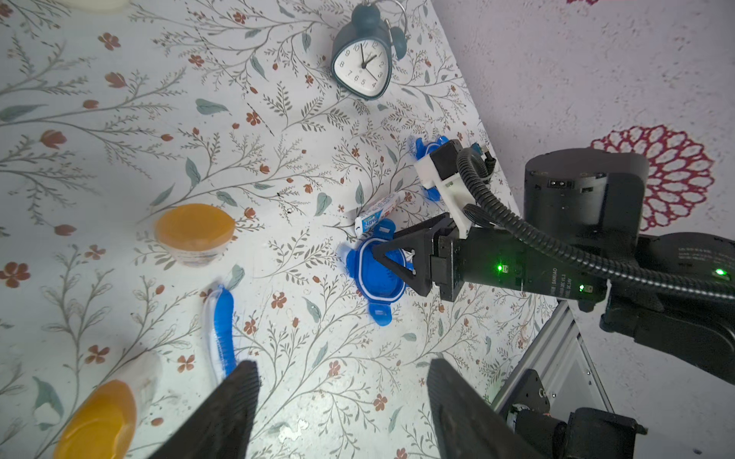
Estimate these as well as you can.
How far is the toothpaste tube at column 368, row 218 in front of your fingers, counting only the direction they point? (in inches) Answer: Only counting the approach direction, the toothpaste tube at column 368, row 218 is forward of the fingertip plane by 9.7in.
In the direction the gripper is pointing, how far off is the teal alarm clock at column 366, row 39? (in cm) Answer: Depth-wise, along the approach, the teal alarm clock at column 366, row 39 lies in front of the fingers by 31.9cm.
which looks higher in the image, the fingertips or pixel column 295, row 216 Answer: In the image, pixel column 295, row 216 appears higher than the fingertips.
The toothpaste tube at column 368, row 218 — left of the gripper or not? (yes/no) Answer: no
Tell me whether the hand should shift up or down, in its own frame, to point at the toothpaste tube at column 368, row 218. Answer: For pointing at the toothpaste tube at column 368, row 218, the required vertical shift in the gripper frame is down.
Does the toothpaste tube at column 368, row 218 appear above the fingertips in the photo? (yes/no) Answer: Yes.
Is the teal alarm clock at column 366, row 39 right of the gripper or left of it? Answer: With the gripper as reference, the teal alarm clock at column 366, row 39 sits to the right.
